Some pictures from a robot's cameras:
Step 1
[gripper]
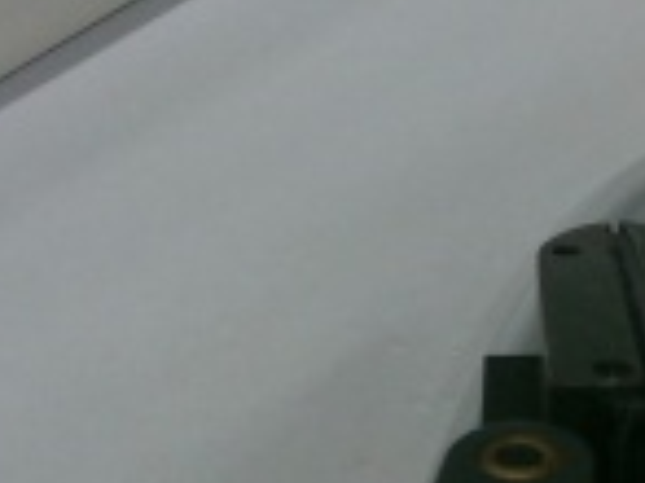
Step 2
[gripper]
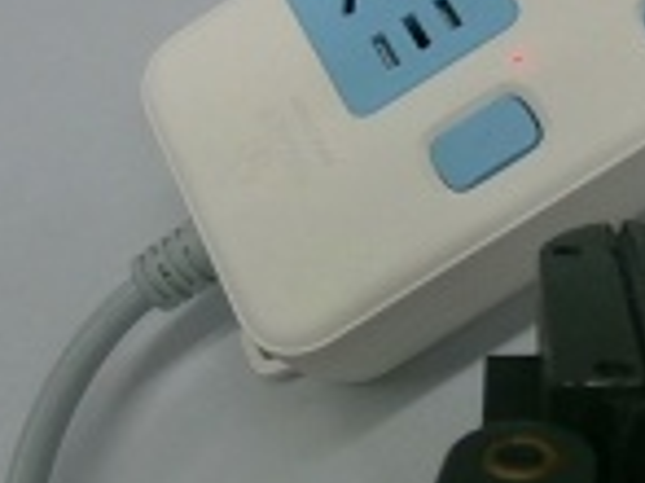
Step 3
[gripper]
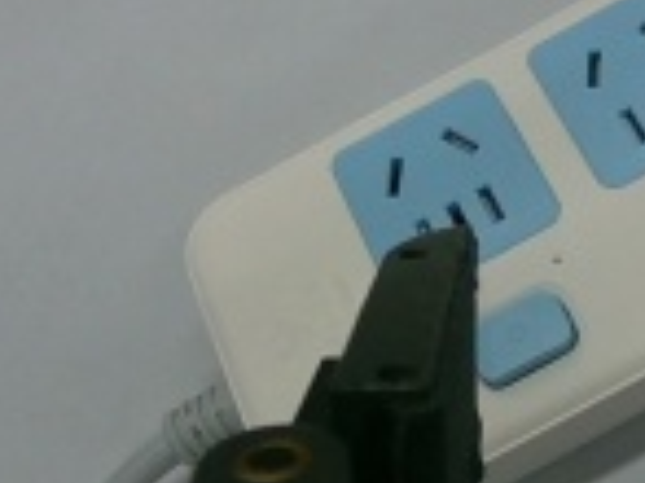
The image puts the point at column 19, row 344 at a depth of 23.3 centimetres.
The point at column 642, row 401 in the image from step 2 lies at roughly 7.7 centimetres from the camera.
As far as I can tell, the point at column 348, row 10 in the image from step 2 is 17.2 centimetres from the camera.
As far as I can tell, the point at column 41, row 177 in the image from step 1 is 22.4 centimetres from the camera.
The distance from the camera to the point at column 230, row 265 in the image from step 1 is 19.7 centimetres.
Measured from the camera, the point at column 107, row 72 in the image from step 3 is 25.4 centimetres away.
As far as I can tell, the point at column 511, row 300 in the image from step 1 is 17.2 centimetres from the camera.
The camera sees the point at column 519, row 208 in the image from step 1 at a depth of 18.0 centimetres.
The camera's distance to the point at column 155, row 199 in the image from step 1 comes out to 21.0 centimetres.
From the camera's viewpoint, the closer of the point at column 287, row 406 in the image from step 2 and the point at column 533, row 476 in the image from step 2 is the point at column 533, row 476 in the image from step 2.
